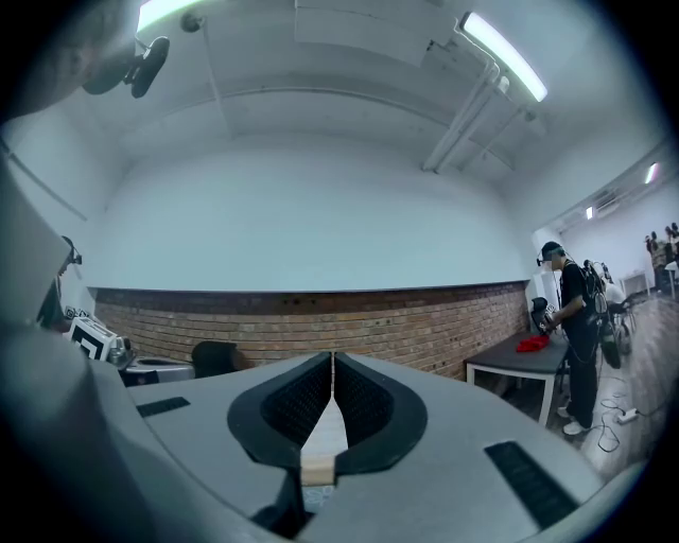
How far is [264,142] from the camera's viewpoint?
3.996ft

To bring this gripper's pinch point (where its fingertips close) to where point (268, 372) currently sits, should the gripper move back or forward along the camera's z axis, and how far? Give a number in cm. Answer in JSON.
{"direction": "back", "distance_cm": 2.9}

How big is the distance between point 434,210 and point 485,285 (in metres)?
1.024

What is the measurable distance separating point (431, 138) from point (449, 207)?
92.1cm

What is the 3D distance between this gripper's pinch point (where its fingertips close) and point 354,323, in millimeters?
1032

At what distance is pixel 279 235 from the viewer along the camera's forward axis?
1009mm

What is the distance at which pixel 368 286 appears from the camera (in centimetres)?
102.5

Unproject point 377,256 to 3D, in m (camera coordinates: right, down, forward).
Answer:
(0.270, -0.119, 1.095)

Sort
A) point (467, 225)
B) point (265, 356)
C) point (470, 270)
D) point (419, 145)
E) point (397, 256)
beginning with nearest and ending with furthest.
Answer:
point (265, 356) → point (397, 256) → point (470, 270) → point (467, 225) → point (419, 145)

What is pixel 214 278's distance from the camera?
33.96 inches

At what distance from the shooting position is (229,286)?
869mm

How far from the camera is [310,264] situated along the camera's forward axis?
0.995 metres

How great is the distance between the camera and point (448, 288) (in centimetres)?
129.5

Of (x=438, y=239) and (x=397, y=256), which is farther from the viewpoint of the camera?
(x=438, y=239)

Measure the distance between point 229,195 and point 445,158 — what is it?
214.8cm

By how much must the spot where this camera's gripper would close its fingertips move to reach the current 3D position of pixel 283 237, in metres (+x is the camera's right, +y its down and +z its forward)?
(-0.352, -0.292, 0.905)

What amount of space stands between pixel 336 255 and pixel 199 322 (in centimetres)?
107.9

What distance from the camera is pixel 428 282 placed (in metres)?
1.113

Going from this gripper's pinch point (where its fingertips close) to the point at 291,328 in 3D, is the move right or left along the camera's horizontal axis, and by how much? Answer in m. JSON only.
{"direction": "left", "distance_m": 0.304}

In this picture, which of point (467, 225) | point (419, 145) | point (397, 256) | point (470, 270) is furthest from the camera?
point (419, 145)

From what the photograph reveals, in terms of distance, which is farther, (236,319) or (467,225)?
(467,225)

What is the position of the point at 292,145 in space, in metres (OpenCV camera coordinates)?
(-0.437, -1.212, 1.258)

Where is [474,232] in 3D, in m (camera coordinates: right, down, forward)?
(1.459, -0.433, 1.386)

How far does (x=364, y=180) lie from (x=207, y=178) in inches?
53.82

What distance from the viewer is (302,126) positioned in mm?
1304

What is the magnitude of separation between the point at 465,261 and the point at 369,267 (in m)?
0.975
